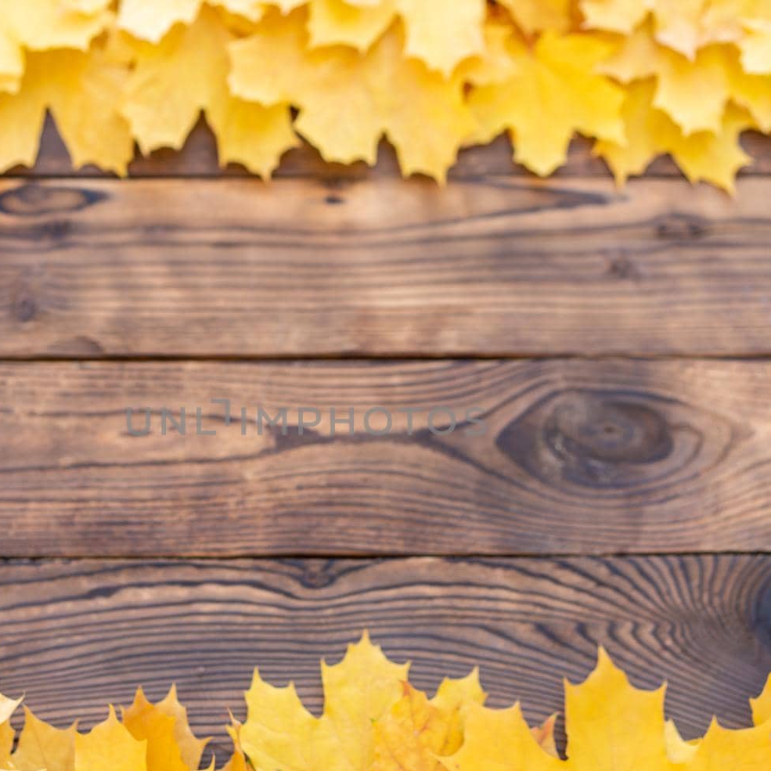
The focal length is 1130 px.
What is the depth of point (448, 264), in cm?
55.5
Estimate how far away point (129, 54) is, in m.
0.540
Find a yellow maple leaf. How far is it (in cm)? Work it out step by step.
Pixel: (355, 94)
Edges: (230, 49), (466, 137)
Span in pixels = √((466 - 230)² + (137 - 49)²) = 252 px
True span ≈ 12.0 cm
Distance from the camera = focal length · true span / span in pixels = 1130 · 12.0 / 252 = 53.8 cm
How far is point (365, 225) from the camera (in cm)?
55.5
